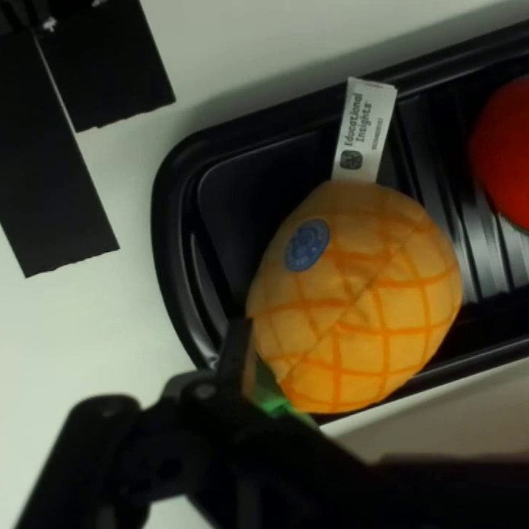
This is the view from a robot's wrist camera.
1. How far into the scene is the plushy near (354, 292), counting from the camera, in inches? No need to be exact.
About 8 inches
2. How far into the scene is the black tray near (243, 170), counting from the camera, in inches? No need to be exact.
About 10 inches
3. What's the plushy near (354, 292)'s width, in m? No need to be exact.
About 0.09 metres
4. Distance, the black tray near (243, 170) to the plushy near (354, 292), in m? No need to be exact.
About 0.09 metres
